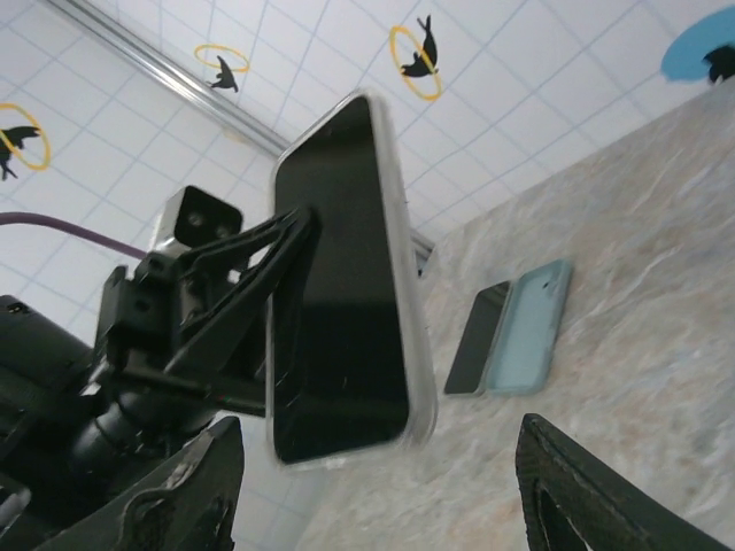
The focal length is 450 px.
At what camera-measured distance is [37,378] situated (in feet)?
0.737

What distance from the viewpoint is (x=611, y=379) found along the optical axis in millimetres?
344

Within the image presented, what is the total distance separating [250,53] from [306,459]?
2.258 ft

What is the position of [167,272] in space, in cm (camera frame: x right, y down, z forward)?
(-9.9, -0.2, 21.7)

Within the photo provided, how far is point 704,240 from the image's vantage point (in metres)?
0.341

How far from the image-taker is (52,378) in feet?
0.750

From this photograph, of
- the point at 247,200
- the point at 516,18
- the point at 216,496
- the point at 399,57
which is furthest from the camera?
the point at 247,200

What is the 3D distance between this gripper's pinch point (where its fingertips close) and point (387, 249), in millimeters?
75

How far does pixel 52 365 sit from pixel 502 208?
61.2 cm

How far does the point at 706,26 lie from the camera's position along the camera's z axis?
0.411 meters

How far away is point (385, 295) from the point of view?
0.150 meters

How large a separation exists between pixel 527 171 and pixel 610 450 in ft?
1.442

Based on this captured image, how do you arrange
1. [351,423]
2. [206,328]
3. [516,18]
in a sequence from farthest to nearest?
[516,18], [206,328], [351,423]

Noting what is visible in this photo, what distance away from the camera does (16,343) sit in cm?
22.5

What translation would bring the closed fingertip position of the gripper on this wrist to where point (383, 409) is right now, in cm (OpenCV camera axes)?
(0.1, 0.5, 4.1)

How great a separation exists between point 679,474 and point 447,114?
0.506m

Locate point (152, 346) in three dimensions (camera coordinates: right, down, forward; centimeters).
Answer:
(-9.8, 3.1, 19.9)

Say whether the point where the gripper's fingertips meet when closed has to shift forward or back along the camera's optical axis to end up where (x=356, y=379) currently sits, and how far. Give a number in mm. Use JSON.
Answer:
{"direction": "forward", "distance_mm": 53}

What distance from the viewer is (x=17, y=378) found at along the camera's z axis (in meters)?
0.220

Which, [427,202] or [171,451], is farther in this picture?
[427,202]

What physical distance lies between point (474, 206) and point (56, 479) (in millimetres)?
669

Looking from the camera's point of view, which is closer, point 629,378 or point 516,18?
point 629,378

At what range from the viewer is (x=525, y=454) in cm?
9.0

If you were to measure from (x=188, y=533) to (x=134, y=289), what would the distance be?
0.521 ft

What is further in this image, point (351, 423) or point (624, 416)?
point (624, 416)

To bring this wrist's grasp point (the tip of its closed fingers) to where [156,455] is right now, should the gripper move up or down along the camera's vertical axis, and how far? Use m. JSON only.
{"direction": "down", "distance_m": 0.057}

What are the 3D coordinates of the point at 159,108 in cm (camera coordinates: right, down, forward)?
(-37.1, -29.2, 77.7)
